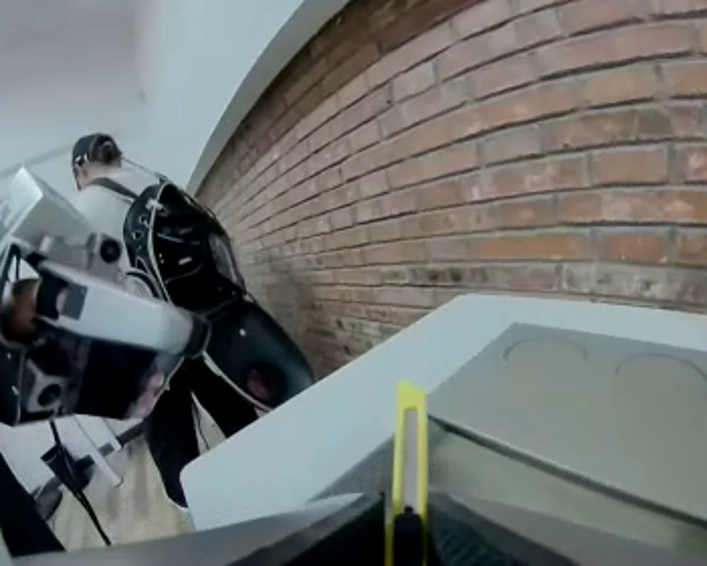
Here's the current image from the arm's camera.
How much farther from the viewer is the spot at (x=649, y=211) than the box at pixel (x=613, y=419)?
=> Around 15.8 cm
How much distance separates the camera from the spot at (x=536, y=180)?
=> Around 43.5 cm
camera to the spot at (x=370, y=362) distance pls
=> Around 44.1 cm
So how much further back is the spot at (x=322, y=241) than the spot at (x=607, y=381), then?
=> Around 82.2 cm
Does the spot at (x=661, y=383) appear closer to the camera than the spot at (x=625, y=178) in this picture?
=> Yes
